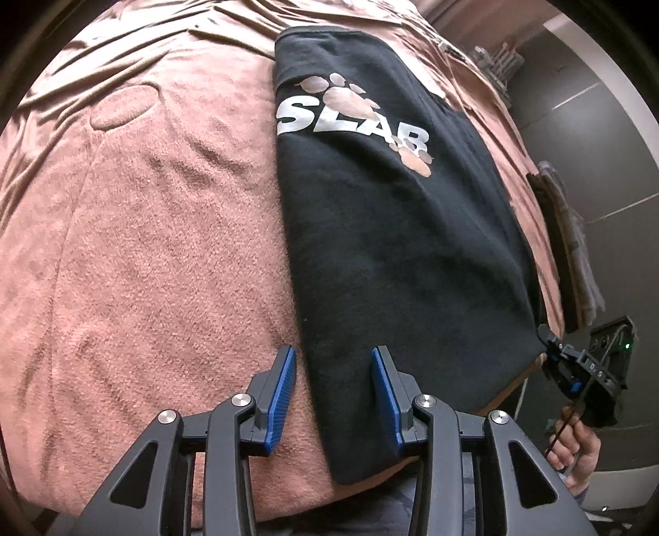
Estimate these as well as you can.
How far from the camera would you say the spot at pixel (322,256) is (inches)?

Depth: 4.5 inches.

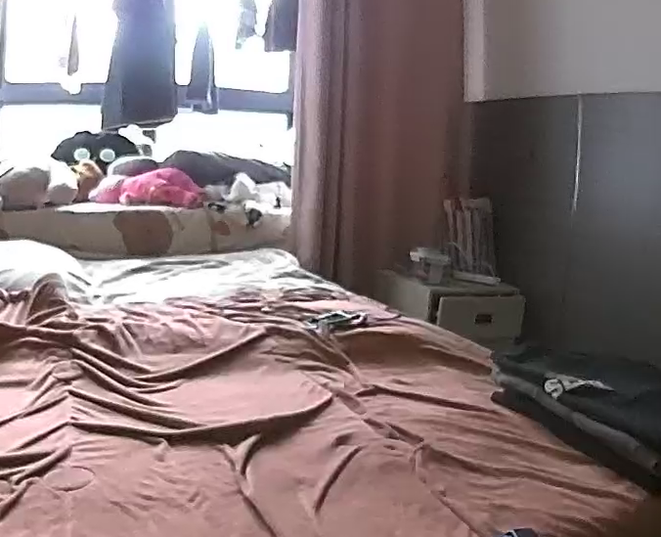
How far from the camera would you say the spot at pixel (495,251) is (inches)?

Depth: 89.4 inches.

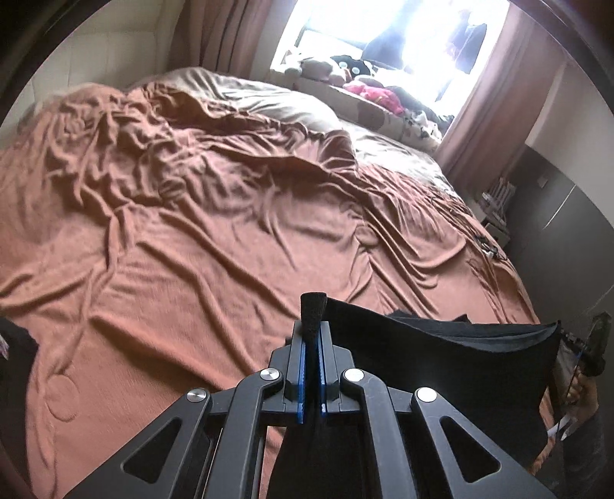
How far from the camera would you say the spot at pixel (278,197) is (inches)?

Depth: 16.6 inches.

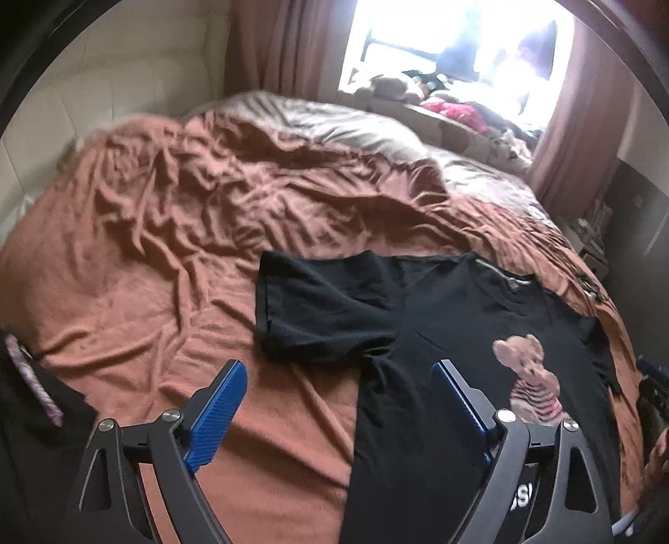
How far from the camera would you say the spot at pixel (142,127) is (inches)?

Depth: 13.7 inches.

